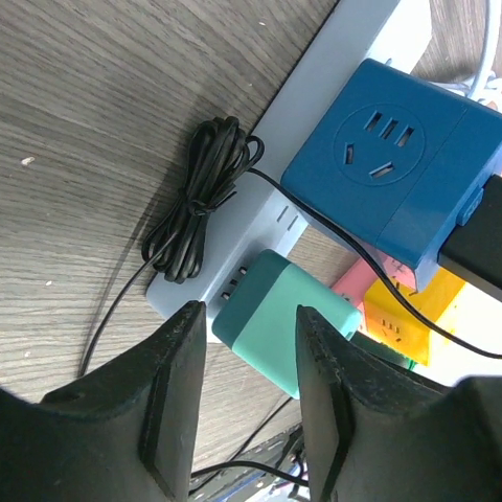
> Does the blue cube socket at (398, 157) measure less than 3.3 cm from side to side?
No.
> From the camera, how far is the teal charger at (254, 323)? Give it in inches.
Its depth is about 6.7 in.
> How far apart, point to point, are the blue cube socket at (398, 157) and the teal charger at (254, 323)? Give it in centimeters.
Around 7.9 cm.
